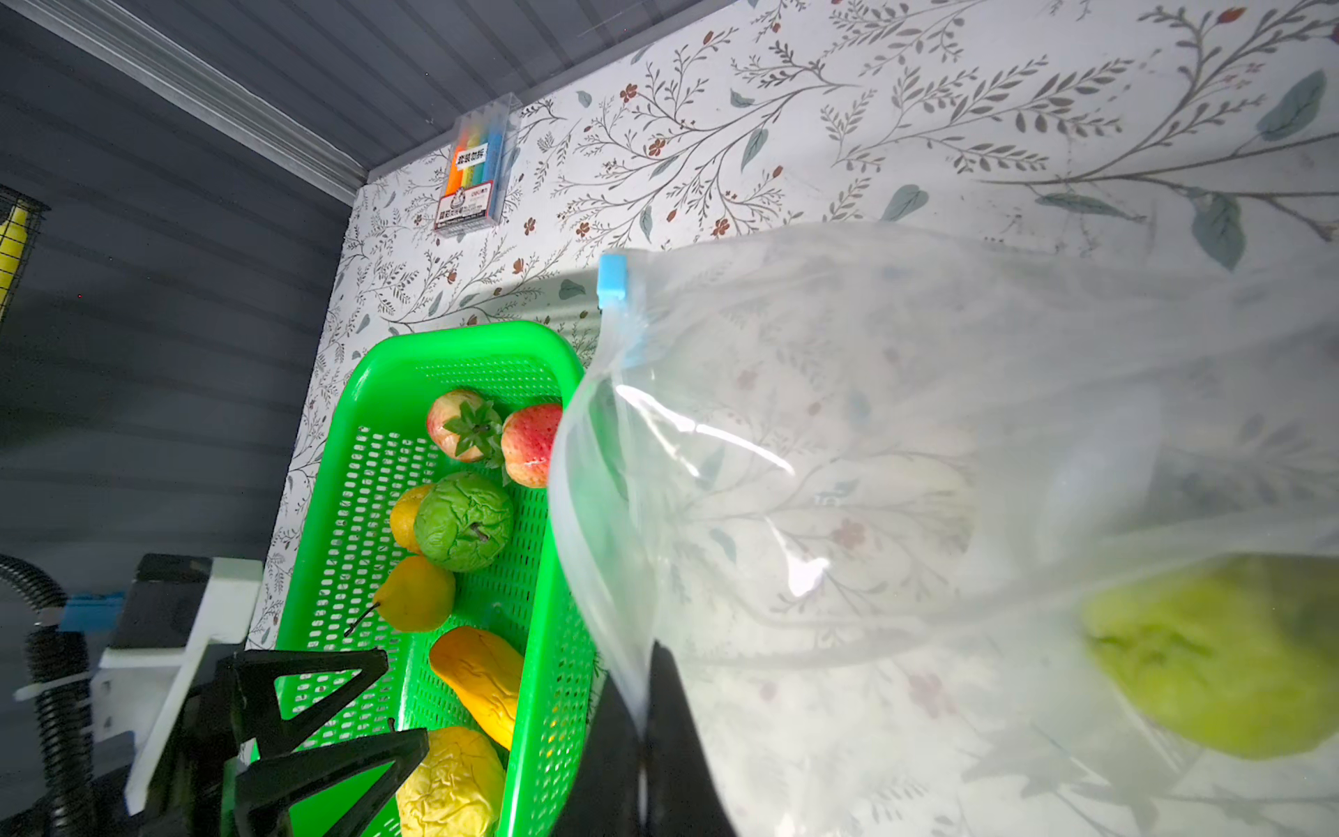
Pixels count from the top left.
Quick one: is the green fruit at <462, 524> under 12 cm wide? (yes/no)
Yes
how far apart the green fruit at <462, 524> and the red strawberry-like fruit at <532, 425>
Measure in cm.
8.2 cm
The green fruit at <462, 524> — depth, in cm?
33.4 cm
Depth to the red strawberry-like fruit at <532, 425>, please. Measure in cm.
33.3 cm
